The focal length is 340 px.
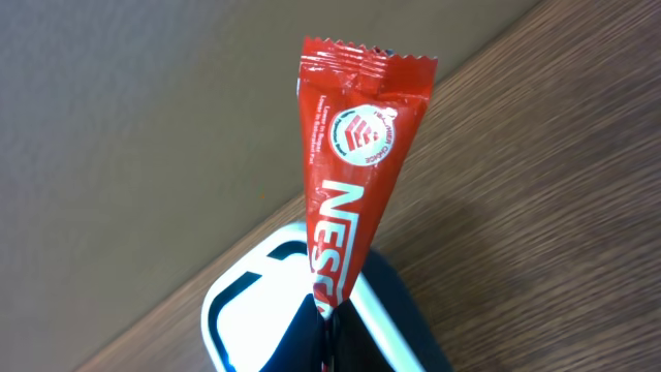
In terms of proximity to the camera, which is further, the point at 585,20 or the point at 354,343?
the point at 585,20

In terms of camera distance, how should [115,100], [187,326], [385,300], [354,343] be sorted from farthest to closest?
1. [187,326]
2. [115,100]
3. [385,300]
4. [354,343]

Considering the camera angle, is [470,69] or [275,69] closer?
[275,69]

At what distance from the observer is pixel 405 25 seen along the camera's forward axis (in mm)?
194

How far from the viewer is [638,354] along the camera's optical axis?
14.1 cm

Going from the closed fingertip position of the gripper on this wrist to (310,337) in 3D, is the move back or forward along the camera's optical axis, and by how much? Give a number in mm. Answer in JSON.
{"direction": "back", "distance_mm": 28}

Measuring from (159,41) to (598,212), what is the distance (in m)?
0.229

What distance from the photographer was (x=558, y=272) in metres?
0.166

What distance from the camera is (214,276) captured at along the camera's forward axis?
0.318m

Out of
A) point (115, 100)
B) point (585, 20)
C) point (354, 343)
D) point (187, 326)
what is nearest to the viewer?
point (354, 343)

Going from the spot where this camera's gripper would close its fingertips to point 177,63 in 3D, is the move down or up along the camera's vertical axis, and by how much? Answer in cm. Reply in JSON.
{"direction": "up", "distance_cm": 9.6}

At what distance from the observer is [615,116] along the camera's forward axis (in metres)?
0.175

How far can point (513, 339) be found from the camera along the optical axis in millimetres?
167

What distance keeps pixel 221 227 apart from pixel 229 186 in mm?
53

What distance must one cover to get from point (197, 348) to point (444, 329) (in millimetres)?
223

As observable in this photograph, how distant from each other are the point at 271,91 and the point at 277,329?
5.11 inches

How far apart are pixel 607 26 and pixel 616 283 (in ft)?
0.480

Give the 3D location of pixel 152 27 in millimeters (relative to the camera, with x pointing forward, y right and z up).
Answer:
(151, -80, 71)

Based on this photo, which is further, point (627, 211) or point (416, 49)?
point (416, 49)

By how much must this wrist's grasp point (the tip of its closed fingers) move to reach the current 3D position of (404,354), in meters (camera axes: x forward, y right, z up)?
(0.034, 0.030, -0.031)

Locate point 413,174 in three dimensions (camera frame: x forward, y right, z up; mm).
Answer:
(233, 60, 7)

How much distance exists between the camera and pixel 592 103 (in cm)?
18.3

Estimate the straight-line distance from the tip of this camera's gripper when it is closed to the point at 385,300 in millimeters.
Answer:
57

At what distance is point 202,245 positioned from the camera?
29.4cm

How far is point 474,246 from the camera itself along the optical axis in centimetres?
19.3

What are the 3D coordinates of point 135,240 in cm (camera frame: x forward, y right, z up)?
(26.0, -14.9, -4.3)

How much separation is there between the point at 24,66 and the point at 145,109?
5.0 cm
